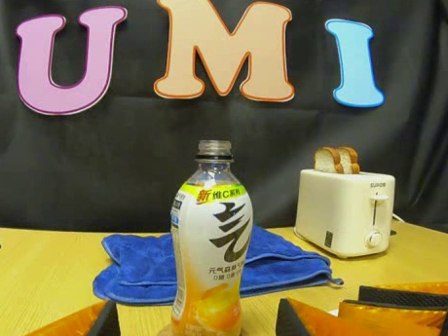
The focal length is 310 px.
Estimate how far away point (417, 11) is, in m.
0.799
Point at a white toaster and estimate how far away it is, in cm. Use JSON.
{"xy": [343, 200], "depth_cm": 50.2}
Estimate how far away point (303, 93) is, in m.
0.756
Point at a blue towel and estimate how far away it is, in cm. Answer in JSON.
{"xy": [135, 282], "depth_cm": 35.7}
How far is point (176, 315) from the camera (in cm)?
23.8
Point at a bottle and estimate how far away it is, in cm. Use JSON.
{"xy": [213, 216], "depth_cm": 20.9}
